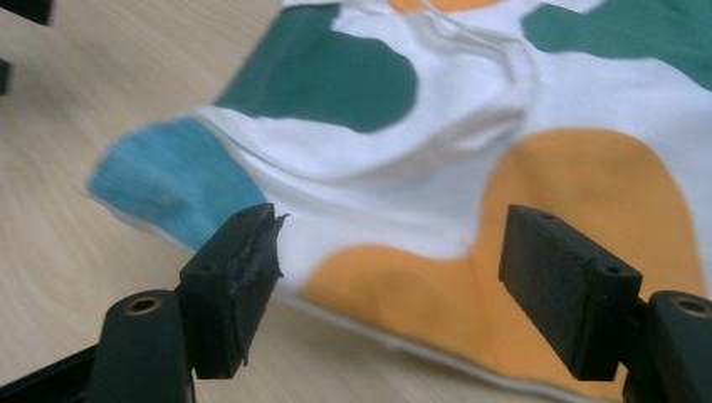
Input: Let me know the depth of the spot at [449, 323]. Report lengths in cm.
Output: 17.4 centimeters
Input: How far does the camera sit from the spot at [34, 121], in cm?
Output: 25.1 centimeters
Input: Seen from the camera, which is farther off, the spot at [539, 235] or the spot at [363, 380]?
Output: the spot at [363, 380]
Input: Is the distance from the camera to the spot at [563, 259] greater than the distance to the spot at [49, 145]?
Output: no
